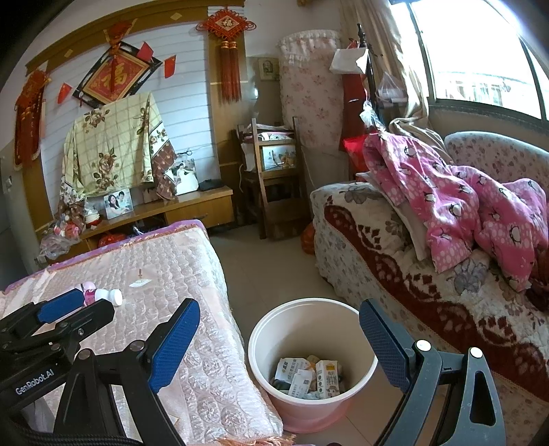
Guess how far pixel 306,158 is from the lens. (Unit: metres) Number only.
1.57
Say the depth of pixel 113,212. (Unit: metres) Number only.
1.32
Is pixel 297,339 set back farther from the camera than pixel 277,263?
No
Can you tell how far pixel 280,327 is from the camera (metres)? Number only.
0.49
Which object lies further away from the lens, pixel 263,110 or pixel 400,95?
pixel 263,110
